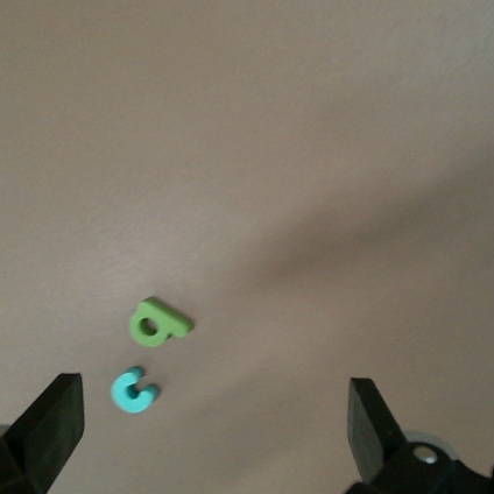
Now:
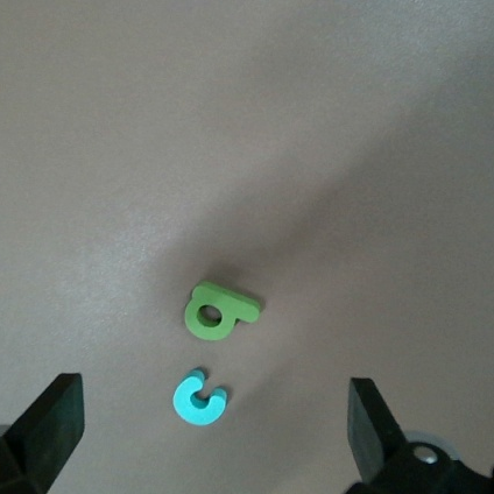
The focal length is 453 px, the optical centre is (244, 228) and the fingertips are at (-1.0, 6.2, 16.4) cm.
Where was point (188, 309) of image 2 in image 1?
[132, 319]
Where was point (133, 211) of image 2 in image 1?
[104, 234]
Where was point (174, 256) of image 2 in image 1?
[129, 275]
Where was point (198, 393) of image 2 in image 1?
[133, 386]
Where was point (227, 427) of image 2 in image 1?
[156, 415]
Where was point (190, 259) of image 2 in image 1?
[141, 279]
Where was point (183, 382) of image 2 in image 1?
[121, 376]
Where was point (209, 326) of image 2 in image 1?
[147, 335]
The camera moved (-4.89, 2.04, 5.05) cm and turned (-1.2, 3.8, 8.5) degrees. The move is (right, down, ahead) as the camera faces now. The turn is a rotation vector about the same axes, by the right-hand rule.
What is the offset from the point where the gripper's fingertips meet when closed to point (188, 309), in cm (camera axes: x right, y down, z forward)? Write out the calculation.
Same point in image 1: (132, 319)
Lens distortion: small
Without the rotation = (132, 319) rotated by (1.2, -3.8, -8.5) degrees = (115, 329)
Disparity in x = 115 - 188 = -73 px
Pixels from centre = 115 - 244 = -129 px
Depth = (focal length * move right - pixels from centre * move ahead) / disparity = (453 * (-4.89) - (-129) * 5.05) / (-73) = (-2215.17 - (-651.45)) / (-73) = -1563.72 / (-73) = 21.4 cm
Right of the camera = (x - centre x) * depth / focal length = (188 - 244) * 21.4 / 453 = -2.6 cm
Down from the camera = (y - centre y) * depth / focal length = (309 - 228) * 21.4 / 453 = 3.8 cm
From the fingertips = (right, down, depth) - fingertips = (-2.6, 3.8, 21.4) - (-1.0, 6.2, 16.4) = (-1.6, -2.4, 5.0) cm
Would the fingertips close on that exact spot? no
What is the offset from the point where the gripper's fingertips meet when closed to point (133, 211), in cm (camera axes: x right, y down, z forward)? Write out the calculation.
Same point in image 1: (104, 234)
Lens distortion: small
Without the rotation = (104, 234) rotated by (1.2, -3.8, -8.5) degrees = (72, 248)
Disparity in x = 72 - 133 = -61 px
Pixels from centre = 72 - 244 = -172 px
Depth = (focal length * move right - pixels from centre * move ahead) / disparity = (453 * (-4.89) - (-172) * 5.05) / (-61) = (-2215.17 - (-868.6)) / (-61) = -1346.57 / (-61) = 22.1 cm
Right of the camera = (x - centre x) * depth / focal length = (133 - 244) * 22.1 / 453 = -5.4 cm
Down from the camera = (y - centre y) * depth / focal length = (211 - 228) * 22.1 / 453 = -0.8 cm
From the fingertips = (right, down, depth) - fingertips = (-5.4, -0.8, 22.1) - (-1.0, 6.2, 16.4) = (-4.4, -7.0, 5.7) cm
Would the fingertips close on that exact spot? no
